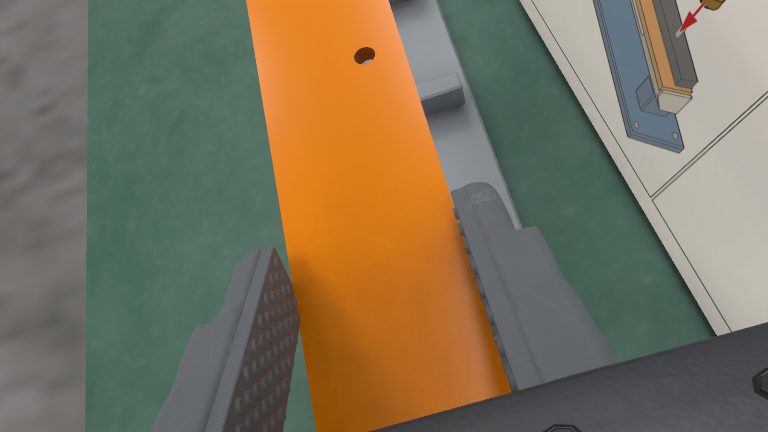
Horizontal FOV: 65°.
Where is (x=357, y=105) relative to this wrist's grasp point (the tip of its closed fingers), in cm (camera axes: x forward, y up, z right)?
(2.2, 4.1, -0.5)

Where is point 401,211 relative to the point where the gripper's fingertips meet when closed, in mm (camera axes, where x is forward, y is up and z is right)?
(4, 10, 7)

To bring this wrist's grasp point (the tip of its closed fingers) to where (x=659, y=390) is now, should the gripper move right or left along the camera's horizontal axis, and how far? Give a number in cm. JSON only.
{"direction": "right", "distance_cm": 3.0}

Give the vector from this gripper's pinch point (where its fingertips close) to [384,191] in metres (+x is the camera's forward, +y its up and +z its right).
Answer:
(0.008, 0.016, 0.003)

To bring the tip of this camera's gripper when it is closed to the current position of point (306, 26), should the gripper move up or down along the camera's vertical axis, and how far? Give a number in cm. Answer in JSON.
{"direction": "up", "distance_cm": 7.0}

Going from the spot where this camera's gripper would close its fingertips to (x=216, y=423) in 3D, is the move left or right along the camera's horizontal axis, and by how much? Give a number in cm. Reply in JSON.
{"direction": "left", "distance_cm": 2.5}

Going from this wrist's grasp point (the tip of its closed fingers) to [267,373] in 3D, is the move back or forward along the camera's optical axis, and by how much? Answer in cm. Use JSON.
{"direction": "back", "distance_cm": 3.3}

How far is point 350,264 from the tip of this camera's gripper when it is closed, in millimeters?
7

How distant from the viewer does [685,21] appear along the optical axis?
23.4 centimetres

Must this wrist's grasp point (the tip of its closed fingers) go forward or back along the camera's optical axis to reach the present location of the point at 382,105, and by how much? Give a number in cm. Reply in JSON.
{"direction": "forward", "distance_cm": 2.0}

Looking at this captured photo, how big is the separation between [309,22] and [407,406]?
0.407 ft

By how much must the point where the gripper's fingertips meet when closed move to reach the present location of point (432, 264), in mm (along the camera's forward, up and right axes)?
(-4, -3, 15)

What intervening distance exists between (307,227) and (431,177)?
0.036 meters

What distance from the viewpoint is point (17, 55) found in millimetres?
1738

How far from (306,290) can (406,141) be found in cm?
4.9

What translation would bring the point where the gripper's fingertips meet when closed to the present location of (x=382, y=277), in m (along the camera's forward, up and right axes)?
(-0.002, -0.007, 0.002)

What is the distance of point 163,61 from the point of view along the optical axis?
375 millimetres

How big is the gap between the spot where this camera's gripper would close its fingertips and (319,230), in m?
0.017

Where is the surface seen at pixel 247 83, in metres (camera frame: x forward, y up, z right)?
(0.352, 0.077, -0.079)

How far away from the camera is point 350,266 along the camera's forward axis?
0.514ft
